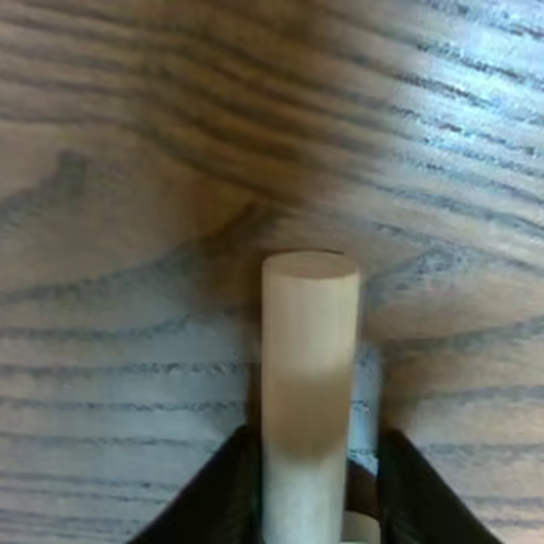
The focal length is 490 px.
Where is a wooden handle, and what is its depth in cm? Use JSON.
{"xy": [312, 278], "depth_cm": 7.4}
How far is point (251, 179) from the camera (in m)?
0.081
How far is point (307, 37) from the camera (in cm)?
7.3
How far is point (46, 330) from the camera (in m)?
0.092
